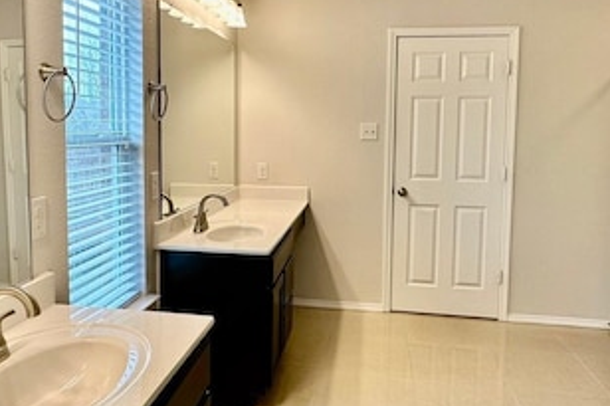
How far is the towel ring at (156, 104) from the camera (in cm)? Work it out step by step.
Opposite edges: (153, 82), (160, 122)
Physical size ≈ 19.4 cm
Size in pixels = √((160 − 153)² + (122 − 82)²) = 41 px
Focal length ≈ 520 px
Distance = focal length × physical size ÷ size in pixels = 520 × 19.4 ÷ 41 = 246.0 cm
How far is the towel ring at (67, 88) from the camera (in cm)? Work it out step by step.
Opposite edges: (52, 64), (60, 124)
Physical size ≈ 19.1 cm
Size in pixels = √((60 − 52)² + (124 − 64)²) = 61 px
Distance = focal length × physical size ÷ size in pixels = 520 × 19.1 ÷ 61 = 162.8 cm
